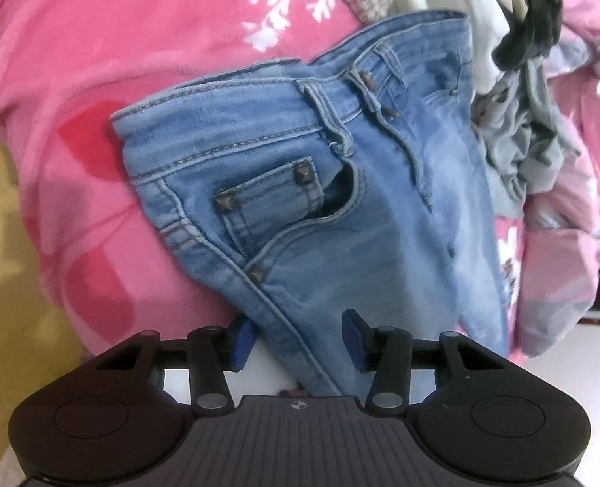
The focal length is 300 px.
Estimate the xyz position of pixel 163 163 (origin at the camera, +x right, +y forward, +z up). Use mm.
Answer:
(-59, 115, 35)

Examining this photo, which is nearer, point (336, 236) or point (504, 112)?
point (336, 236)

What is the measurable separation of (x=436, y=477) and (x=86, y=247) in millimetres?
141

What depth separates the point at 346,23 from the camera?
0.640 feet

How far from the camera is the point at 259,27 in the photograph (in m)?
0.15

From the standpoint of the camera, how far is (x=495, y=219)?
1.368 ft

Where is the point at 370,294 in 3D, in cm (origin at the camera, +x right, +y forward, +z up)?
(4.2, 17.3, -3.0)

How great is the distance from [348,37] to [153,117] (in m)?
0.17

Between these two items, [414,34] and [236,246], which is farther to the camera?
[414,34]

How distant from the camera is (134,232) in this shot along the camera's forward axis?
0.387 feet

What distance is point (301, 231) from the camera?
0.15 m

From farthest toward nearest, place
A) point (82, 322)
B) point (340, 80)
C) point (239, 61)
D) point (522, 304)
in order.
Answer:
point (522, 304) > point (340, 80) > point (239, 61) > point (82, 322)

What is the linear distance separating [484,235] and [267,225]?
36.9cm

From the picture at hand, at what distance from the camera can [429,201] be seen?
0.715 ft

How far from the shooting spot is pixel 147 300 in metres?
0.12

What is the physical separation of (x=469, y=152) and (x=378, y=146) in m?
0.23

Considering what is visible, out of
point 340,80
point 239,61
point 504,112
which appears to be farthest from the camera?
point 504,112

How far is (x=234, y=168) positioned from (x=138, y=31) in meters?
0.10

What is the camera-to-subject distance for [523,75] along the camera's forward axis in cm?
32.5

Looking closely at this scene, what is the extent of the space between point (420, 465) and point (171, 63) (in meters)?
0.18

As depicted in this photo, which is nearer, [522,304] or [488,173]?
[488,173]

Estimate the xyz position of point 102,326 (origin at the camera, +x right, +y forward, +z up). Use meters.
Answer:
(-0.090, 0.110, -0.038)

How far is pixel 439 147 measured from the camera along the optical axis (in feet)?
0.86
